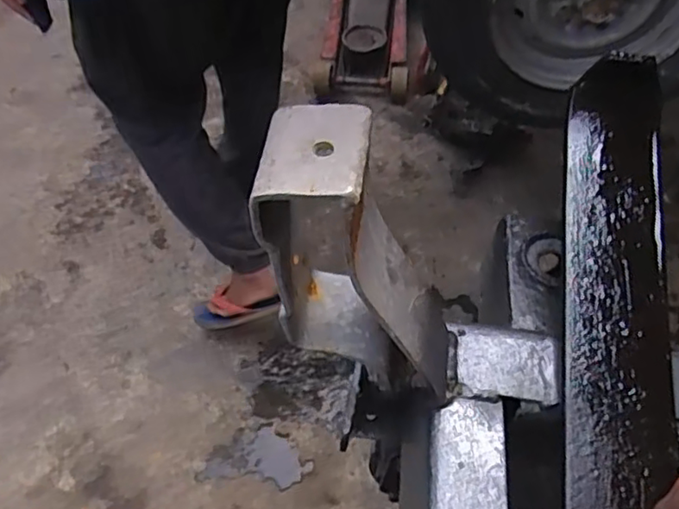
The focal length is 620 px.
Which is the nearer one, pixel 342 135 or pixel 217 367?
pixel 342 135

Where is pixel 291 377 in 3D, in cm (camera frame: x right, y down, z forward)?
(-10.9, 27.8, 141.5)

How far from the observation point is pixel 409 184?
5.719 ft

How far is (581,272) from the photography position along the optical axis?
1.378 ft

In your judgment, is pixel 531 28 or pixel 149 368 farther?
pixel 149 368

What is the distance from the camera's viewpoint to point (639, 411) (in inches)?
14.86

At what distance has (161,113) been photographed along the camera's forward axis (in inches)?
43.91

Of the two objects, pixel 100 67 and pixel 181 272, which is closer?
pixel 100 67

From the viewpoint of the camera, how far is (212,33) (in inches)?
40.77

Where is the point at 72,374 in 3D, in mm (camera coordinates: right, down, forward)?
(-619, 279, 1458)

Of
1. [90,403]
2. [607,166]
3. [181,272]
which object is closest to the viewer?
[607,166]

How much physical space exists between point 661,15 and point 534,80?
24.0 centimetres

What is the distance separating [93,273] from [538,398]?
1450 millimetres

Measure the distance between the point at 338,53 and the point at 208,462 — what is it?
51.33 inches

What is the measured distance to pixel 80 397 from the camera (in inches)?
56.19

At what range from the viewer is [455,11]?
3.710 ft

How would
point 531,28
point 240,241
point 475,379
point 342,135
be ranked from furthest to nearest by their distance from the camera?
1. point 240,241
2. point 531,28
3. point 475,379
4. point 342,135

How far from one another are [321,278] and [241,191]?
2.969 ft

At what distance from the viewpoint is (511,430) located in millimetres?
393

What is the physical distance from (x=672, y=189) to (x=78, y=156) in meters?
1.60

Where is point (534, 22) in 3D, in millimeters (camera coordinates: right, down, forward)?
(355, -422, 1132)

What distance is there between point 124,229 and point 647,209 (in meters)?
1.50

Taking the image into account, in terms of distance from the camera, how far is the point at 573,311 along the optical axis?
40.9cm
